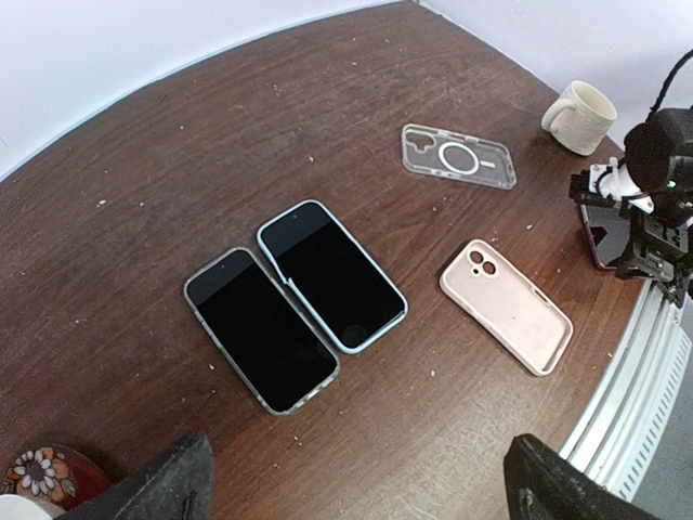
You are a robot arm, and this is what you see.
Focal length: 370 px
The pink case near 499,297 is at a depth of 35.8 cm.
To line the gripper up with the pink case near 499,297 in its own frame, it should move 14.5 cm right and 8.6 cm down.
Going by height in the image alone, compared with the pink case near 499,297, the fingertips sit lower.
